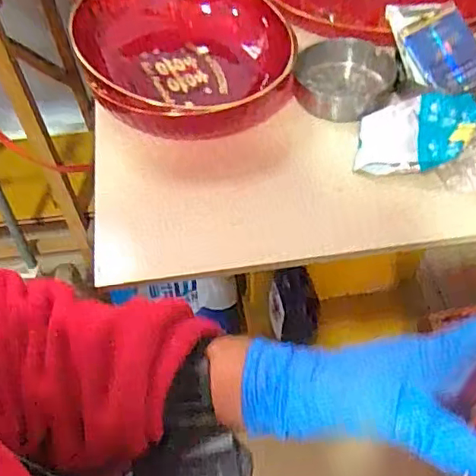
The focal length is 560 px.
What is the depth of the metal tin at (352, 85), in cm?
56.2
